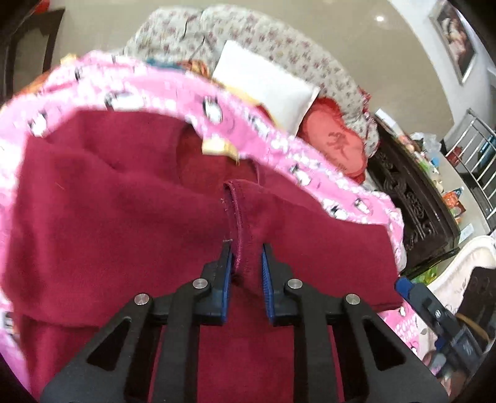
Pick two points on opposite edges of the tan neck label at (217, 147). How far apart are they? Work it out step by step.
Real span ≈ 4.2 cm
Endpoints: (201, 144), (237, 152)
Span in pixels = √((237 − 201)² + (152 − 144)²) = 37 px
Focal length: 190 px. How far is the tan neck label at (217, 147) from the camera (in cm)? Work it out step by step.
Depth = focal length × real span ÷ span in pixels = 190 × 4.2 ÷ 37 = 21.6 cm
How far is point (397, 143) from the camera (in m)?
0.886
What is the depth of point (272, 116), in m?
0.579
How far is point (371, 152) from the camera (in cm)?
91.2
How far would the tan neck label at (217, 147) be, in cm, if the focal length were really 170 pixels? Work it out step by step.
Depth = focal length × real span ÷ span in pixels = 170 × 4.2 ÷ 37 = 19.3 cm
